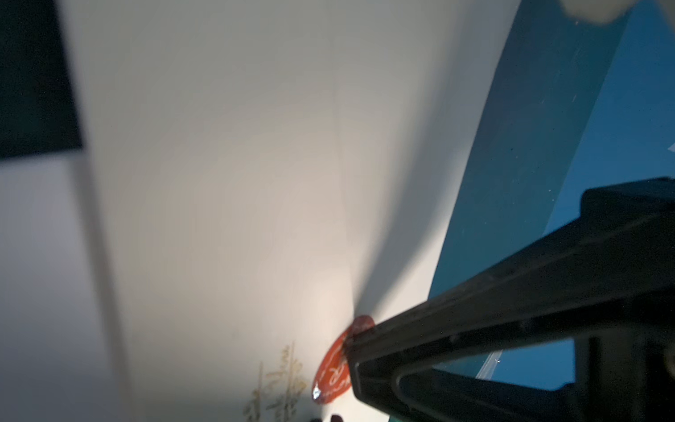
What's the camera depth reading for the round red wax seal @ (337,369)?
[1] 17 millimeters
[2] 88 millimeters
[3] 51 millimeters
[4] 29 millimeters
2

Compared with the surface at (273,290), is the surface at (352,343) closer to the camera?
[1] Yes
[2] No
2

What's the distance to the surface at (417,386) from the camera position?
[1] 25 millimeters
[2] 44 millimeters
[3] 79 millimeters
3

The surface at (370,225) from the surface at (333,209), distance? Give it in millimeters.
19 millimeters

